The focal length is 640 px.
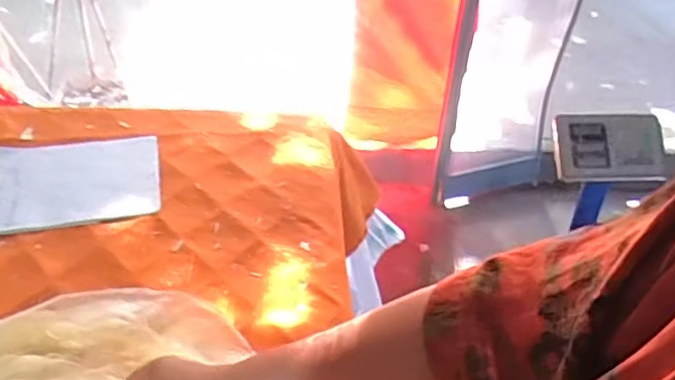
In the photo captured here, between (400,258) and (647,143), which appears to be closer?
(647,143)

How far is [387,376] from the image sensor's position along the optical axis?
459 millimetres

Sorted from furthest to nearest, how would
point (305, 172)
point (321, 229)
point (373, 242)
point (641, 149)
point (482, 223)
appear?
point (482, 223) → point (641, 149) → point (373, 242) → point (305, 172) → point (321, 229)

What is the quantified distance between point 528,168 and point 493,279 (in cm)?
197.1

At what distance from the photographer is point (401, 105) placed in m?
2.098

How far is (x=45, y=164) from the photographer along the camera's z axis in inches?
39.46

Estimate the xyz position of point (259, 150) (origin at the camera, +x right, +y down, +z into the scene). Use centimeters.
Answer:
(-12.9, -6.6, 106.5)

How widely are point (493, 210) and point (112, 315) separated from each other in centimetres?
175.7

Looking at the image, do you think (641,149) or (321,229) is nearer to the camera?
(321,229)

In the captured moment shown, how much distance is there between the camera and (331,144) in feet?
3.683

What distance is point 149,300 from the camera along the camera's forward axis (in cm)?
75.2

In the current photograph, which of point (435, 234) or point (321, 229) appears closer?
point (321, 229)

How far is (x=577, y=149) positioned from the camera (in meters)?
1.373

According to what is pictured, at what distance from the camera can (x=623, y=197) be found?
2.212 meters

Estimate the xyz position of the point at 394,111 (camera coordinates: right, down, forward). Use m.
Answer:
(0.186, -0.259, 2.102)

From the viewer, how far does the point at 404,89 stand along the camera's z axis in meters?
2.079

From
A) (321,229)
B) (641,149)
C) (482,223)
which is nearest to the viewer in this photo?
(321,229)

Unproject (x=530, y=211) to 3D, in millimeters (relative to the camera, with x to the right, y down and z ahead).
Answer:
(696, 77, 2308)

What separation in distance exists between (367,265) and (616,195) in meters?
1.290

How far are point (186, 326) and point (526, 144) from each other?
7.337 ft

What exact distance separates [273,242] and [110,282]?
0.717 ft

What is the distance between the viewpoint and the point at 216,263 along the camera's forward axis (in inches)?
33.52

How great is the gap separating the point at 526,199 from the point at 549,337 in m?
2.049
